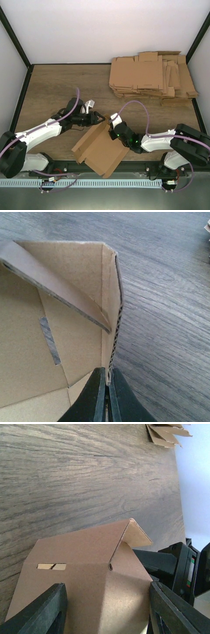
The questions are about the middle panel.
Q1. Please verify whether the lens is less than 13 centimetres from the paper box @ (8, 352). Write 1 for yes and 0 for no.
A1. 1

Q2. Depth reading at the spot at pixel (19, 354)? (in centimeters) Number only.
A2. 10.1

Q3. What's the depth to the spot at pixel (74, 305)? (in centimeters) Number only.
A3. 6.8

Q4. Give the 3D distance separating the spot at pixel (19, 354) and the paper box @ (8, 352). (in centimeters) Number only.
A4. 0.7

